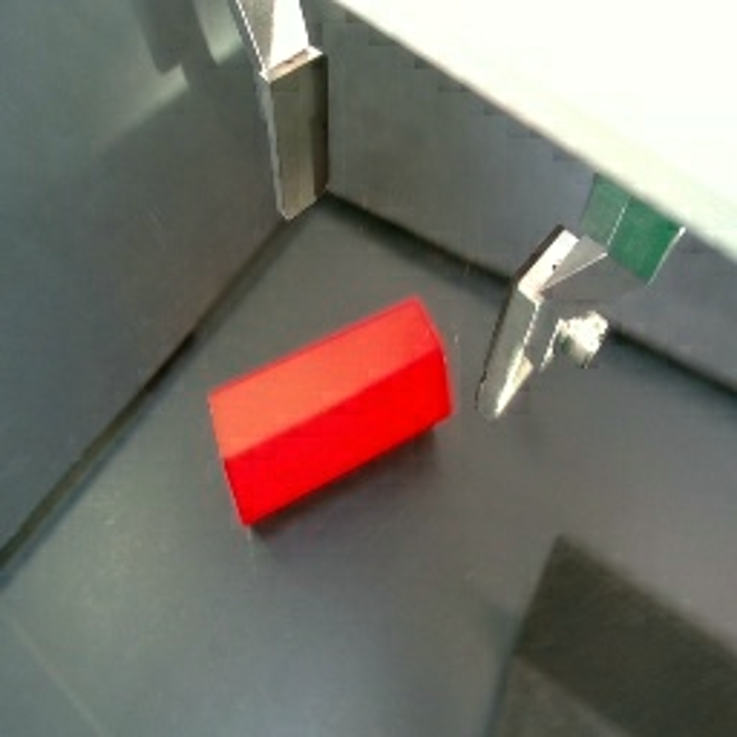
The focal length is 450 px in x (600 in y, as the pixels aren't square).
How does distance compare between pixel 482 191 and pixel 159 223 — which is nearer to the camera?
pixel 159 223

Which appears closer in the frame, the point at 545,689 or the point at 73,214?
the point at 545,689

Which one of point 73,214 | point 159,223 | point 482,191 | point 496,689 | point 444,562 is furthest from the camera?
point 482,191

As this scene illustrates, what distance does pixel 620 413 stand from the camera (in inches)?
9.21

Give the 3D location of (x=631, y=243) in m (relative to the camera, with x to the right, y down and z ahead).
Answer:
(0.057, -0.020, 0.093)

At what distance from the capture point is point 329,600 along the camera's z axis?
7.64 inches

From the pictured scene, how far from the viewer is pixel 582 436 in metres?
0.228

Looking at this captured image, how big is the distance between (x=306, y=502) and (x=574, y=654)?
4.75 inches

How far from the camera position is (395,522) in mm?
210

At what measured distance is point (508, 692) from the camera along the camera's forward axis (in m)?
0.169

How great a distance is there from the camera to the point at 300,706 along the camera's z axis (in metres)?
0.175

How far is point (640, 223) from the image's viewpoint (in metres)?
0.091

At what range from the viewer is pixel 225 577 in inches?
7.87

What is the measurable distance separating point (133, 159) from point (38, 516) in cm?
14.5

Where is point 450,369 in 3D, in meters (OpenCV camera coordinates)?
(0.050, -0.001, 0.250)

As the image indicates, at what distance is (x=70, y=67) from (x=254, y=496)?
19.2cm

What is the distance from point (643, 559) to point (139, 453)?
243mm

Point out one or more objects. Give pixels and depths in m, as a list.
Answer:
- prism [329,418]: 0.188 m
